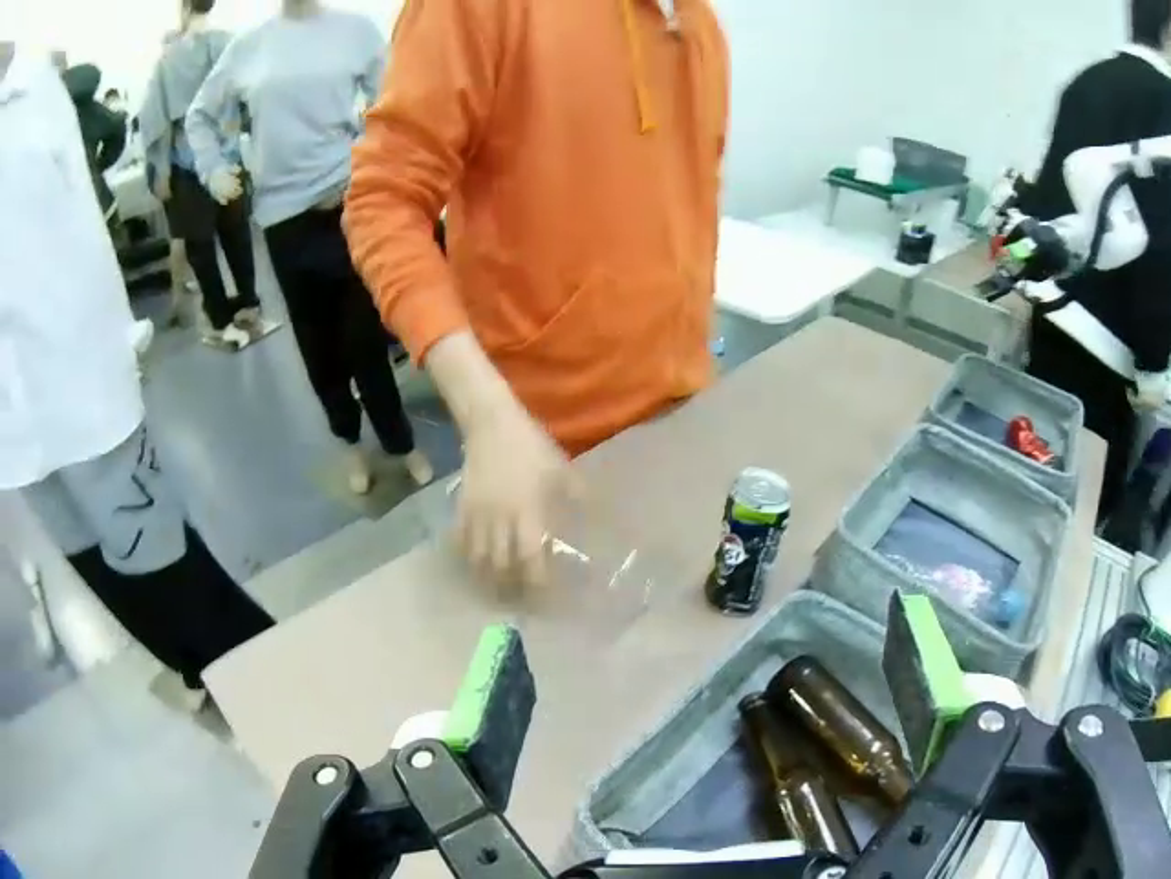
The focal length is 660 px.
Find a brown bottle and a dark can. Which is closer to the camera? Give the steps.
Brown bottle: pixel (811, 810), depth ≈ 39.2 cm
Dark can: pixel (758, 504), depth ≈ 54.2 cm
Comparison: 39.2 < 54.2
Closer: brown bottle
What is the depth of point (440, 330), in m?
0.57
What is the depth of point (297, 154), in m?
1.39
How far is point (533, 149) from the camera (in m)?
0.66
